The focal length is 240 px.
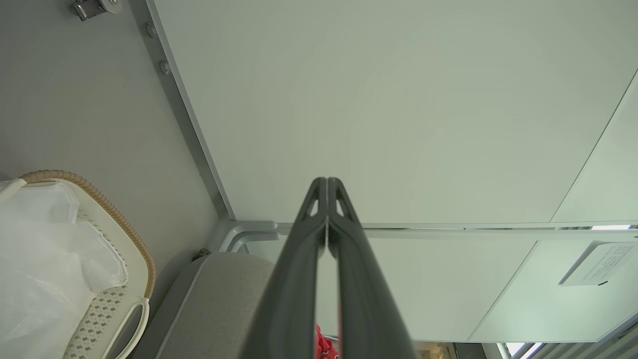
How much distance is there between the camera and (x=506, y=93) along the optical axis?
0.630m

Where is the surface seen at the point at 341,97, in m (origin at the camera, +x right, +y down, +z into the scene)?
(0.057, -0.254, 0.688)

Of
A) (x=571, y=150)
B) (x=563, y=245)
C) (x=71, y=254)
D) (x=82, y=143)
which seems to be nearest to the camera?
(x=71, y=254)

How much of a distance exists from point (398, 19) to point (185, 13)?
0.521 metres

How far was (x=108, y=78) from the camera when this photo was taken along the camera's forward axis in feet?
1.821

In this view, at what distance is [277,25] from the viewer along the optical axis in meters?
0.590

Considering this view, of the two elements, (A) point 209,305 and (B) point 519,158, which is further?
(B) point 519,158

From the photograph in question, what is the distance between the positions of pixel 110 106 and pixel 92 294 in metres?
0.424

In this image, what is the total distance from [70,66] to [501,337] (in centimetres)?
217.0

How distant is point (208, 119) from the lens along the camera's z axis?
2.432ft

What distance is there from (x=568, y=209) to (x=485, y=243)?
30.4 centimetres

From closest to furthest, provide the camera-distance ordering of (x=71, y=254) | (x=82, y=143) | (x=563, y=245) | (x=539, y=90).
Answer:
1. (x=71, y=254)
2. (x=82, y=143)
3. (x=539, y=90)
4. (x=563, y=245)

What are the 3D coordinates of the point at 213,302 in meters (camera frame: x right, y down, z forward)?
(-0.284, 0.303, 0.628)

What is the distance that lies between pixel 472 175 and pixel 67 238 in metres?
1.033

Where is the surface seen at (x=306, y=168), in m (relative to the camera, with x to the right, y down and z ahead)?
(-0.048, -0.067, 0.834)

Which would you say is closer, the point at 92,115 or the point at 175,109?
the point at 92,115

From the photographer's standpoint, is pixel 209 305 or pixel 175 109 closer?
pixel 209 305

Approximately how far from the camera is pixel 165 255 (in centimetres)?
71.7

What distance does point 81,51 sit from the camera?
0.490 metres

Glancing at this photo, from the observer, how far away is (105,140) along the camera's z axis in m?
0.543

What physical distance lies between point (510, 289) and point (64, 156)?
164.8cm

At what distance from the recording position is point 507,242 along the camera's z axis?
0.946 meters

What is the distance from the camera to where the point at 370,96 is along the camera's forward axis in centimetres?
67.8
